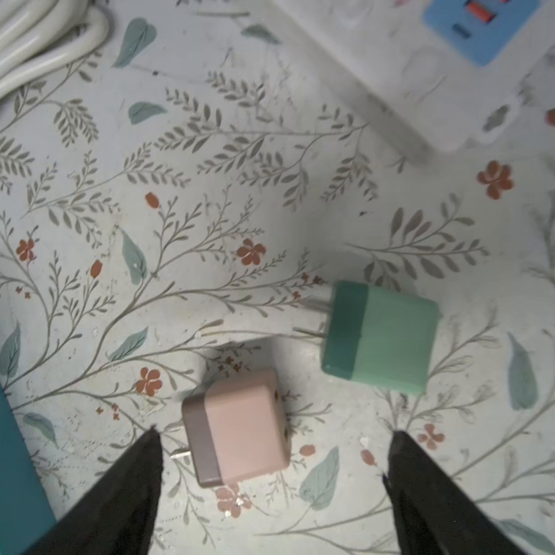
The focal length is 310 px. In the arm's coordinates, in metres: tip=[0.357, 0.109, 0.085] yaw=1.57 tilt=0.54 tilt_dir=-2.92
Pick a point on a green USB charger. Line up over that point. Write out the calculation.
Green USB charger: at (382, 324)
Spot straight below the gripper: (290, 379)
Offset right in the picture ≈ 0.043 m
Offset up in the picture ≈ 0.030 m
Picture right, in the arm's axes = (cos(yaw), sin(yaw)) = (cos(1.57), sin(1.57)) = (0.001, 1.000)
Picture up, in the arm's axes = (-sin(yaw), cos(yaw)) = (-1.000, 0.001)
Move = offset right · picture right + offset up · picture up = 0.043 · (0.001, 1.000) + 0.030 · (-1.000, 0.001) = (-0.030, 0.043) m
Goal = tip + move = (0.357, 0.109) + (-0.030, 0.043) = (0.327, 0.152) m
Distance to move = √((-0.030)² + 0.043²) = 0.052 m
Lined up before moving (within 0.02 m)? 0.052 ≥ 0.02, so no
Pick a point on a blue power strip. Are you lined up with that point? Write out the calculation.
Blue power strip: at (478, 26)
Spot straight below the gripper: (290, 379)
Offset right in the picture ≈ 0.082 m
Offset up in the picture ≈ 0.145 m
Picture right, in the arm's axes = (cos(yaw), sin(yaw)) = (cos(1.57), sin(1.57)) = (0.001, 1.000)
Picture up, in the arm's axes = (-sin(yaw), cos(yaw)) = (-1.000, 0.001)
Move = offset right · picture right + offset up · picture up = 0.082 · (0.001, 1.000) + 0.145 · (-1.000, 0.001) = (-0.145, 0.082) m
Goal = tip + move = (0.357, 0.109) + (-0.145, 0.082) = (0.212, 0.191) m
Distance to move = √((-0.145)² + 0.082²) = 0.167 m
Lined up (within 0.02 m)? 0.167 ≥ 0.02, so no
